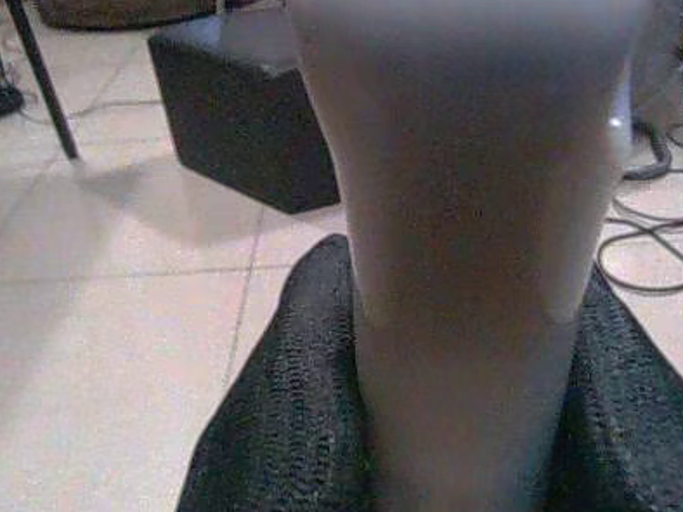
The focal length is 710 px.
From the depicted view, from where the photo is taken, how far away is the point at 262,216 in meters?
1.308

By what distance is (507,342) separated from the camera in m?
0.056

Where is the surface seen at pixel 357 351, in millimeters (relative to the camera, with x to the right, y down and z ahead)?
(2, 9, 66)

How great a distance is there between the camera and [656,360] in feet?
0.217

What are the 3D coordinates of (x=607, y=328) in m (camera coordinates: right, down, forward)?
(0.026, 0.007, 0.068)

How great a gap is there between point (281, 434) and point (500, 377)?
0.061 ft

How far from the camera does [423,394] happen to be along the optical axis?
0.196 ft

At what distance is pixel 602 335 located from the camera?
0.222 feet

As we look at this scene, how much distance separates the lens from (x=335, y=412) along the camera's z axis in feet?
0.205

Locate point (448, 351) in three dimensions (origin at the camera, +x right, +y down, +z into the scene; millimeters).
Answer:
(9, 8, 57)

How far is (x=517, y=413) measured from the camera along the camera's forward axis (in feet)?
0.200

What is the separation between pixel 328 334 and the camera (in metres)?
0.069

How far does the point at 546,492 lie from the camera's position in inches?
2.74
